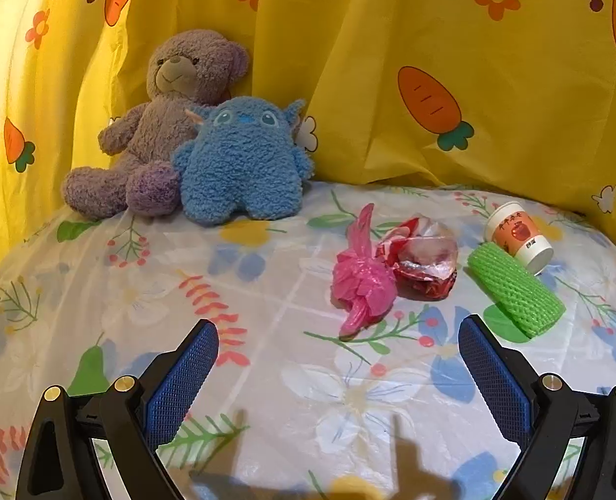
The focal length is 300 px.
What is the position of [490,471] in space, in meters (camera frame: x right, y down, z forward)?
(0.117, 0.153, 0.131)

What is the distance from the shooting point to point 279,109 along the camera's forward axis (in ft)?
1.417

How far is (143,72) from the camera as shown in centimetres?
46.5

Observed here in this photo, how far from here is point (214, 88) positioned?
45.1 centimetres

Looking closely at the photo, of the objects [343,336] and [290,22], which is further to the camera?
[290,22]

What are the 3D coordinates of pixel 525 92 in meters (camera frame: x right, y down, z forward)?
(0.312, -0.231, 0.305)

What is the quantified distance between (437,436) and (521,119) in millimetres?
436

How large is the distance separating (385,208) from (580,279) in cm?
30.1

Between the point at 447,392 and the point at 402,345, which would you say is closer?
the point at 447,392

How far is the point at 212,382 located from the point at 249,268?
138 mm

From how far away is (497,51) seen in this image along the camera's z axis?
30.7 cm

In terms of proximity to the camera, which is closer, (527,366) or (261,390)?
(527,366)

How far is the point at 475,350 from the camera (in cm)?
9.0

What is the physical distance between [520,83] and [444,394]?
42.6 centimetres

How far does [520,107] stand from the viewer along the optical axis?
32.6cm

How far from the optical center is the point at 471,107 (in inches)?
15.36

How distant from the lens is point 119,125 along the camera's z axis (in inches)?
17.50
